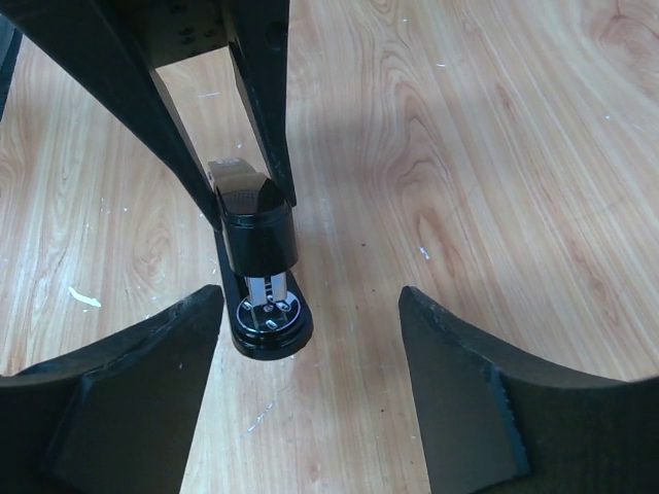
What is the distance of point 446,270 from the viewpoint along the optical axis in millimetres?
251

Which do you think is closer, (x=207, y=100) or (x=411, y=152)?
(x=411, y=152)

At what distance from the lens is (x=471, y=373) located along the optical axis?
3.06 inches

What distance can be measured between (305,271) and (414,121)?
142 mm

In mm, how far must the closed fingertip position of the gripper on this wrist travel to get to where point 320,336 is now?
105

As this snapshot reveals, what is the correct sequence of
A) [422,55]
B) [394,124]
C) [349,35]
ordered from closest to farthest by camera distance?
1. [394,124]
2. [422,55]
3. [349,35]

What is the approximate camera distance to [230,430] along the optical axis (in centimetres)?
23.3

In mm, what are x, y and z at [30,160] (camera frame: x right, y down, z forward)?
(-267, -76, 357)

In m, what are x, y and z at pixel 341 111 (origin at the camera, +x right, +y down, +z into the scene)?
(0.012, -0.106, 0.319)

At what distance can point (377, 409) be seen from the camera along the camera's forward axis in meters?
0.225

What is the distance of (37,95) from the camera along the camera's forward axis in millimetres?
394

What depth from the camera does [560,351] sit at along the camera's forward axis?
0.724 ft

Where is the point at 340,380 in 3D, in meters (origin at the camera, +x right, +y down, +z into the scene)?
(0.008, 0.080, 0.234)

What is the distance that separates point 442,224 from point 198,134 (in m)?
0.213

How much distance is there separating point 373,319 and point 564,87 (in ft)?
0.733

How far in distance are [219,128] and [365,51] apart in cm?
14.0

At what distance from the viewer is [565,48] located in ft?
1.007

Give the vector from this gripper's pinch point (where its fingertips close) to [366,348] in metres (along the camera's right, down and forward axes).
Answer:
(0.030, 0.043, 0.091)

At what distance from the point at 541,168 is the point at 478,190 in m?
0.045

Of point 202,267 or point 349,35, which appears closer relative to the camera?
point 202,267

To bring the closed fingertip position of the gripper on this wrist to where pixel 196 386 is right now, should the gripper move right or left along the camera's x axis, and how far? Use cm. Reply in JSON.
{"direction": "left", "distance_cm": 3.3}

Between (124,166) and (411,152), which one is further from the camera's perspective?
(124,166)

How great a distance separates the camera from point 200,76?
36.5 cm

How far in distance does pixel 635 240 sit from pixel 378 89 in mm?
207

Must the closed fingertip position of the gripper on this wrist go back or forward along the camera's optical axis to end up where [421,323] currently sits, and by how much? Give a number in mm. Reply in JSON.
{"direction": "back", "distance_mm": 33}

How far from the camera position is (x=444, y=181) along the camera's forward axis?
27.7 cm

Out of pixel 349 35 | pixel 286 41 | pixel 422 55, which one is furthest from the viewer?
pixel 349 35
